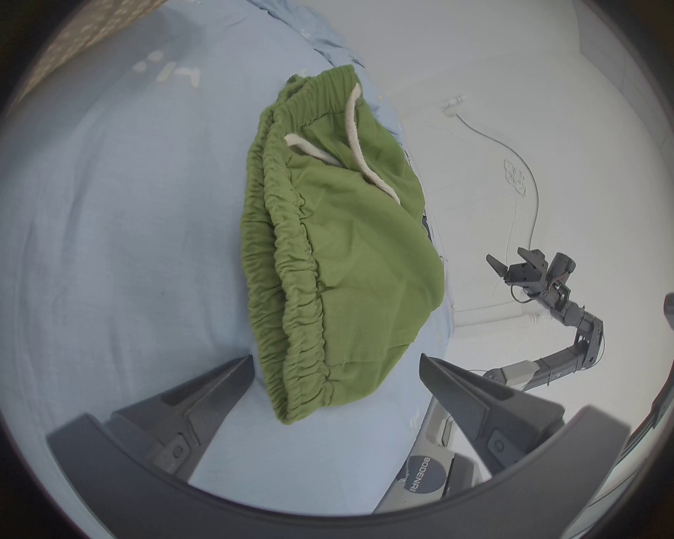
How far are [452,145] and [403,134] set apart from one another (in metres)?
0.413

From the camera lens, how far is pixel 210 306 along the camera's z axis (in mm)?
70

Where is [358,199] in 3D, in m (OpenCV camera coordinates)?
(0.015, -0.051, 0.127)

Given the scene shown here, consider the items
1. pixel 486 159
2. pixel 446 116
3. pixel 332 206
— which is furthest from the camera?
pixel 446 116

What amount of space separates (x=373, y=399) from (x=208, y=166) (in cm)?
23.3

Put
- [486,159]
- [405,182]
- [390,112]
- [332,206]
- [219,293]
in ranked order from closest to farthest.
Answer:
[219,293], [332,206], [405,182], [390,112], [486,159]

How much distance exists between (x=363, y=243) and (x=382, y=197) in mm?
40

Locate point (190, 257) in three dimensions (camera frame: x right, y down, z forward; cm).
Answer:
(-6.3, -0.5, 6.5)

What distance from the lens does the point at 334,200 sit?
0.121 meters

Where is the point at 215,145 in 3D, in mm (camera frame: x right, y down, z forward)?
(-69, -71, 79)

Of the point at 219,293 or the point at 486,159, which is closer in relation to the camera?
the point at 219,293

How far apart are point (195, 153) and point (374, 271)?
138mm

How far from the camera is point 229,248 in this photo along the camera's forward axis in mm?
81

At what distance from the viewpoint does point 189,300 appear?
0.063 m

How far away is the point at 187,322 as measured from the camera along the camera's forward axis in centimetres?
6.0

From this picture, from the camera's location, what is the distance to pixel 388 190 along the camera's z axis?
149 mm

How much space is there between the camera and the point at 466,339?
0.728 m

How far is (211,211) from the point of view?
0.075m

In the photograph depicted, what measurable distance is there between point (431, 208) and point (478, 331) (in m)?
0.690

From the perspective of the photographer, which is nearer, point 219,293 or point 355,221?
point 219,293

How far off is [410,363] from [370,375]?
0.594 ft

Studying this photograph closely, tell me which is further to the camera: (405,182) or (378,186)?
(405,182)

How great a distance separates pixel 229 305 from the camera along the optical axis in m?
0.078
